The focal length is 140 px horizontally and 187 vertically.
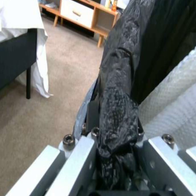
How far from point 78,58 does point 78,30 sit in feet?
2.900

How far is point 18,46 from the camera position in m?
0.641

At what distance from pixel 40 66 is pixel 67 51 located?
2.548ft

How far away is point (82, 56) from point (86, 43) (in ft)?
1.373

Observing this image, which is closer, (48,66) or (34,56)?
(34,56)

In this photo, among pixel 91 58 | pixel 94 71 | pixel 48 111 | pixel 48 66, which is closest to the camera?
pixel 48 111

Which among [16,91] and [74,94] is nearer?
[16,91]

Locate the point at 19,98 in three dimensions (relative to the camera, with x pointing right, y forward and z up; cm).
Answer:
(-50.1, 87.4, -0.3)

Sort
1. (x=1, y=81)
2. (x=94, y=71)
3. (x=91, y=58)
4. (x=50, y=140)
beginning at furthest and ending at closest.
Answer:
(x=91, y=58), (x=94, y=71), (x=50, y=140), (x=1, y=81)

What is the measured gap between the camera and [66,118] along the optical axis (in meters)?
0.890

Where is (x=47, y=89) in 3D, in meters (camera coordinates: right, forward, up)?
(-0.344, 0.953, 0.046)

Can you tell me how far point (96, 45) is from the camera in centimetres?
202.5

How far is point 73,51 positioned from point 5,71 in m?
1.101

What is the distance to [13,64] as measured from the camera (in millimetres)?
640

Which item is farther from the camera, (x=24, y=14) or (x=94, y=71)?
(x=94, y=71)

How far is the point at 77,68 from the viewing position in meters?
1.389

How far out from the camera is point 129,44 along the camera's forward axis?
0.115m

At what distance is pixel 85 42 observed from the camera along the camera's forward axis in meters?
1.978

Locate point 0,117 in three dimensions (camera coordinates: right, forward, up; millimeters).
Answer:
(-526, 739, -79)

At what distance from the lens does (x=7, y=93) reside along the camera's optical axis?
87.2 cm

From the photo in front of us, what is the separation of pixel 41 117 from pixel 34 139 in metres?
0.136

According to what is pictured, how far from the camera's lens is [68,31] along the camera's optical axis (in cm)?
210.1

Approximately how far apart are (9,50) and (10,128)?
307 millimetres
